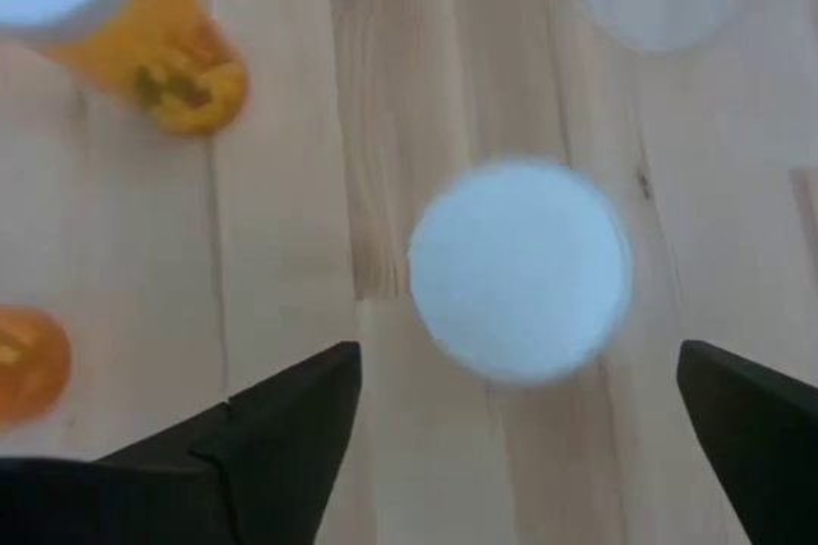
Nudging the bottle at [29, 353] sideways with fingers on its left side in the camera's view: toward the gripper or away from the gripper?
toward the gripper
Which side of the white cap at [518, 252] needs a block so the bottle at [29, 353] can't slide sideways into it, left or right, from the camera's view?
left
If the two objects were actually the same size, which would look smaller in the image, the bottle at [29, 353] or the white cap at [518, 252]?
the bottle
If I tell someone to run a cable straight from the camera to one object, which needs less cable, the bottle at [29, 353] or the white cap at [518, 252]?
the white cap
